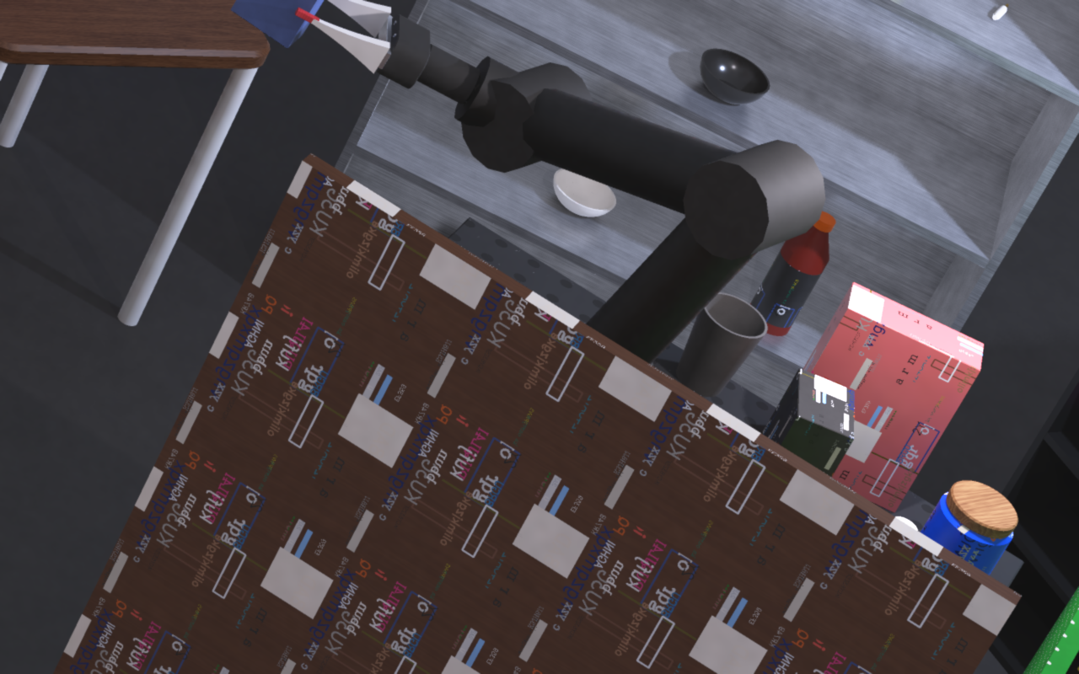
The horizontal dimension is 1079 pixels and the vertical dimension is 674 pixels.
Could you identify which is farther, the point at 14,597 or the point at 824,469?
the point at 14,597

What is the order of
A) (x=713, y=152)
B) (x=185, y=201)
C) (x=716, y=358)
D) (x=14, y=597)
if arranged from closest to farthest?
(x=713, y=152) → (x=716, y=358) → (x=14, y=597) → (x=185, y=201)

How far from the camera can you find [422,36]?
481.6cm

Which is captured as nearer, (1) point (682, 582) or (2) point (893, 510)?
(1) point (682, 582)

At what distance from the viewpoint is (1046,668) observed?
4.216 metres

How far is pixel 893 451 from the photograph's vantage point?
16.075 feet

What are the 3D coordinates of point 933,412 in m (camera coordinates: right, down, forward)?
(0.432, 0.083, 4.867)

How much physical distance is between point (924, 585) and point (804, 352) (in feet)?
6.670

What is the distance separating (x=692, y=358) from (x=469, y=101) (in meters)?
0.393

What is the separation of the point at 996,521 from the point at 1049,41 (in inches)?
47.21

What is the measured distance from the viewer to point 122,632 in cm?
431.8

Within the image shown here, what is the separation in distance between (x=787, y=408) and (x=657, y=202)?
10.95 inches

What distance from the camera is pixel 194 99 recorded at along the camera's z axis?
6422mm

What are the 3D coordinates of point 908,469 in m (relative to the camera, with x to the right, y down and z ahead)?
(0.408, 0.147, 4.908)

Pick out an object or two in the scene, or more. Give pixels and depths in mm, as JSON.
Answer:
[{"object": "cup", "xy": [719, 344], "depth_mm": 4916}]

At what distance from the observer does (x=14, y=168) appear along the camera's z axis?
19.936 feet

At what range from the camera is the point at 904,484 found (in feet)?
16.137

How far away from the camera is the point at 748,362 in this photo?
6325mm
